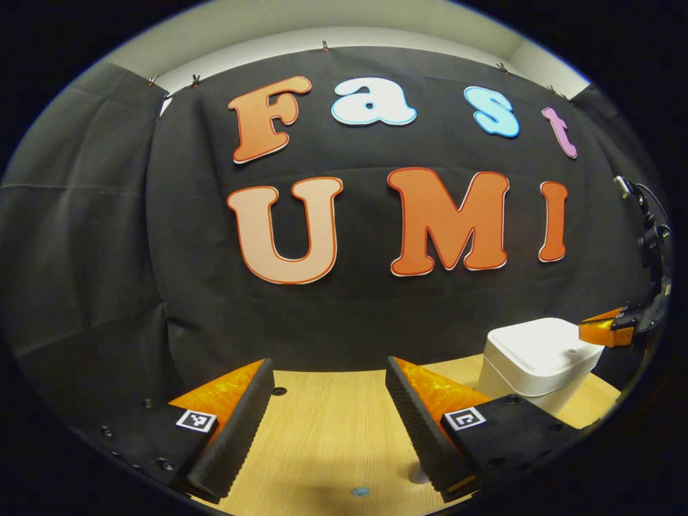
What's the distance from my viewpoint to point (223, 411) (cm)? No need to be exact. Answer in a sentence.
From the lens, point (223, 411) is about 7 centimetres away.
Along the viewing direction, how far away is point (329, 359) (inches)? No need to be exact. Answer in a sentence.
Point (329, 359) sits 25 inches from the camera.
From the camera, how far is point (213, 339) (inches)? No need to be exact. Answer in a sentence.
Looking through the camera, point (213, 339) is about 23 inches away.
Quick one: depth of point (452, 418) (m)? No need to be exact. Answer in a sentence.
Measured from the camera, point (452, 418) is 0.06 metres away.
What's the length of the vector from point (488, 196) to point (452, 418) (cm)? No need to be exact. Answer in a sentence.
The direct distance between point (488, 196) and point (452, 418) works out to 66 centimetres.
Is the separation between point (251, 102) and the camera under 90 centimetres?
Yep
